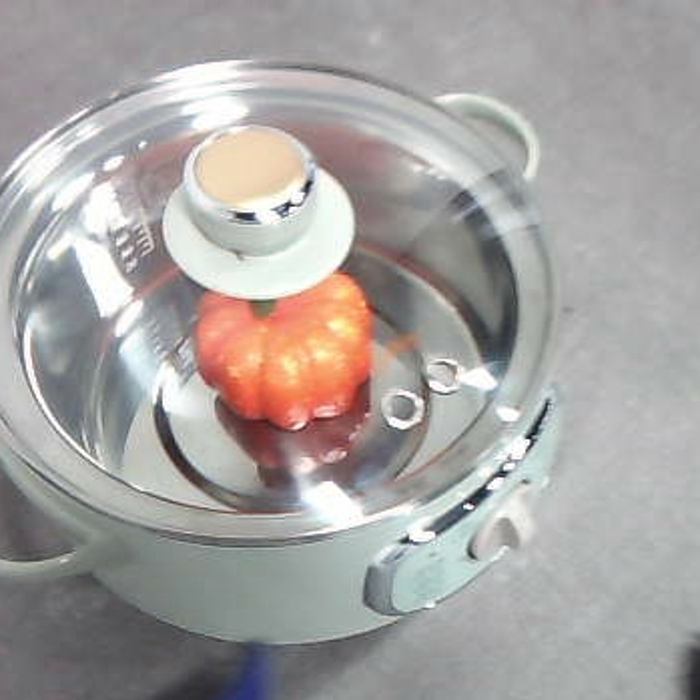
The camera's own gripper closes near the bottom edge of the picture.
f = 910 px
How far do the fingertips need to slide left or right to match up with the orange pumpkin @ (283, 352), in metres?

0.085 m left, roughly.

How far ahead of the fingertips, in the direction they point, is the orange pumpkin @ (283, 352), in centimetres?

The orange pumpkin @ (283, 352): 28.1 cm.

